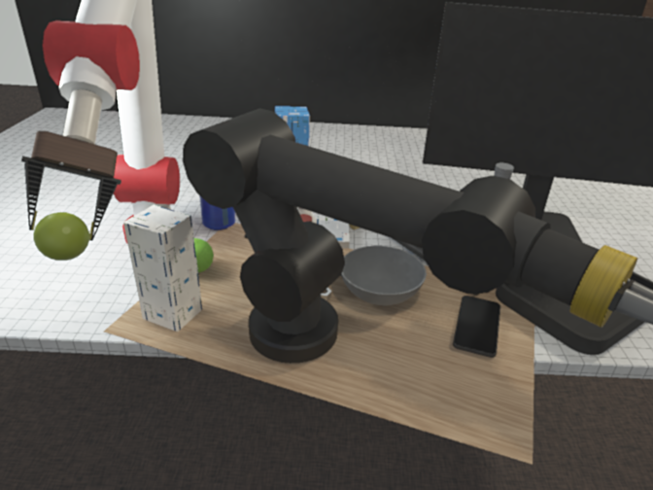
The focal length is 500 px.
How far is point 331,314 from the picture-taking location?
809mm

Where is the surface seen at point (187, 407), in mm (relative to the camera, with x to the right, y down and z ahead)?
(-510, 597, 1849)

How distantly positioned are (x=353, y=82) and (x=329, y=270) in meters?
1.100

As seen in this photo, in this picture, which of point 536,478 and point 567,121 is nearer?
point 567,121

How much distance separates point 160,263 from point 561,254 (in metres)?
0.545

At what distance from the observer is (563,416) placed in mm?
1860

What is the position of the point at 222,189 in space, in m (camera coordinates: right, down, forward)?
(-0.139, -0.074, 0.672)

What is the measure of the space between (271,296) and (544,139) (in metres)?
0.693

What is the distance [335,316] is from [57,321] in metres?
0.452

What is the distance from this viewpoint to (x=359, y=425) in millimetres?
1803

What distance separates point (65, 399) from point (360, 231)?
4.637ft

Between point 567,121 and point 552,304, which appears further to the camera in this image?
point 567,121

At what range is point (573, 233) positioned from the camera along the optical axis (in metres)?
1.119

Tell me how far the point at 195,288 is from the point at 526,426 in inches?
21.29

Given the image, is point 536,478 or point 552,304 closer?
point 552,304

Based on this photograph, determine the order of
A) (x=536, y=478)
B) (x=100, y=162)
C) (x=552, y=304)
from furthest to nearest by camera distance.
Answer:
(x=536, y=478) > (x=552, y=304) > (x=100, y=162)

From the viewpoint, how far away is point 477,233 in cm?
55.6

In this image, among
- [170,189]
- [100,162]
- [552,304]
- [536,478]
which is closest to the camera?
[100,162]

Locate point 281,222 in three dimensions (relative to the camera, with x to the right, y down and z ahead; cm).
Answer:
(-6.2, -3.2, 69.6)

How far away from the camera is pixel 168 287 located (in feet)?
2.519

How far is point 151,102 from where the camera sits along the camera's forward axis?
92.0 centimetres

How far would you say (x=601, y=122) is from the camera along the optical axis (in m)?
1.000

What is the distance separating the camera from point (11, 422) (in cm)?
177.7
